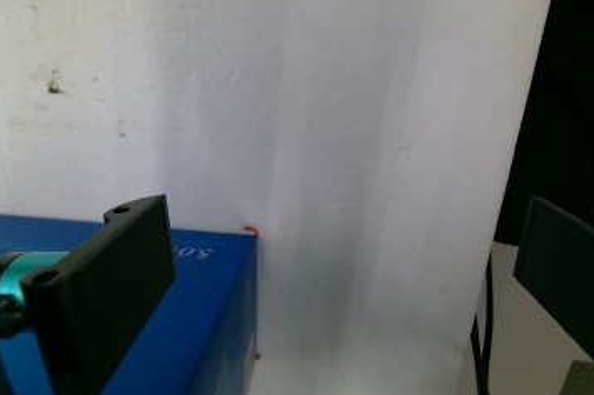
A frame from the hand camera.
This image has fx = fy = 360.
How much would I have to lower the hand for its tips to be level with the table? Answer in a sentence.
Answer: The tool tip's height over the table is 99mm.
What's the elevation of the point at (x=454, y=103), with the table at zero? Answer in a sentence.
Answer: Measured up from the table, the point at (x=454, y=103) is at 0mm.
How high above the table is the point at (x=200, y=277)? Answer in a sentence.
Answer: Measured up from the table, the point at (x=200, y=277) is at 53mm.
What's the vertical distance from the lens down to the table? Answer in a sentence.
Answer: The camera is 204mm above the table.
